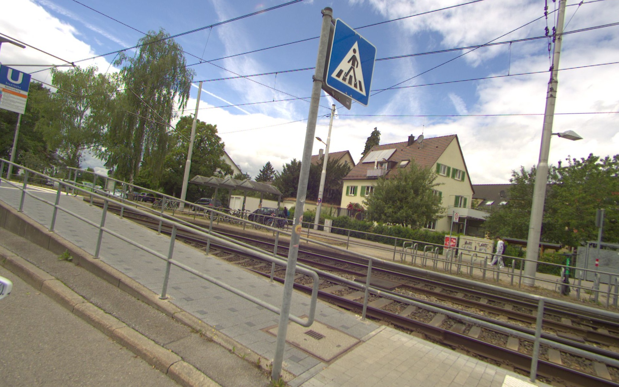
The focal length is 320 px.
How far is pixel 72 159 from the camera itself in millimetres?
32676

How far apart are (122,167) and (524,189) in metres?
32.6

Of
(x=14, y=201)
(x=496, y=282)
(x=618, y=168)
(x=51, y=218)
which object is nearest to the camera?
(x=51, y=218)

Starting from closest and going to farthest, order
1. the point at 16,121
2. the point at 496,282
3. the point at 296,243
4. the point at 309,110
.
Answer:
the point at 309,110 → the point at 496,282 → the point at 296,243 → the point at 16,121

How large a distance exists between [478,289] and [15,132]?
61.8m

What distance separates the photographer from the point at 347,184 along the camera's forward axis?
4243 centimetres

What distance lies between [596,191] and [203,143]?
143 ft

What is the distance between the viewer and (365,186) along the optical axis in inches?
1545

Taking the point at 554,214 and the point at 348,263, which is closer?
the point at 348,263

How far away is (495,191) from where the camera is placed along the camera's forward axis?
4940 cm

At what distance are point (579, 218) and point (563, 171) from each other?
472 cm

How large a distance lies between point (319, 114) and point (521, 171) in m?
28.2

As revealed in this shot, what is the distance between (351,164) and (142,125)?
3284 centimetres

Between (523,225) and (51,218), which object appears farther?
(523,225)

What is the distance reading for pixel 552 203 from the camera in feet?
76.8

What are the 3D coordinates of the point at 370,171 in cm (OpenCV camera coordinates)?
(714, -352, 3799)

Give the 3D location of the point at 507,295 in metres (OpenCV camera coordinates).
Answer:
(5.56, 2.55, 9.00)

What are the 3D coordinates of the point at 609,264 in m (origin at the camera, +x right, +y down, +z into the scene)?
(16.61, 3.37, 17.71)

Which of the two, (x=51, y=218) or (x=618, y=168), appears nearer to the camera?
(x=51, y=218)

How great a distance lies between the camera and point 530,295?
8.77 meters

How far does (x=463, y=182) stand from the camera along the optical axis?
35.9 metres

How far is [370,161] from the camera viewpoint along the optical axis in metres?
42.0

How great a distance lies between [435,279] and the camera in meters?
10.1
